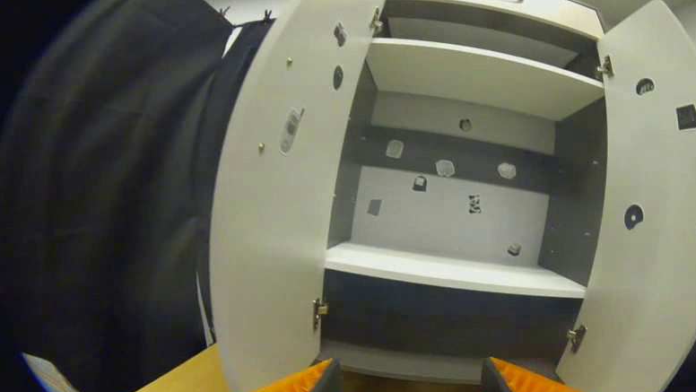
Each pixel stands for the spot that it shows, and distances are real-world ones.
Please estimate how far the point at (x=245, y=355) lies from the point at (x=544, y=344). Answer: about 54.5 centimetres
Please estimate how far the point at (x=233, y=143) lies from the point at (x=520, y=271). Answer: about 55.8 centimetres
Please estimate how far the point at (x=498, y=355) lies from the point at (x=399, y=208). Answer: about 43.9 centimetres
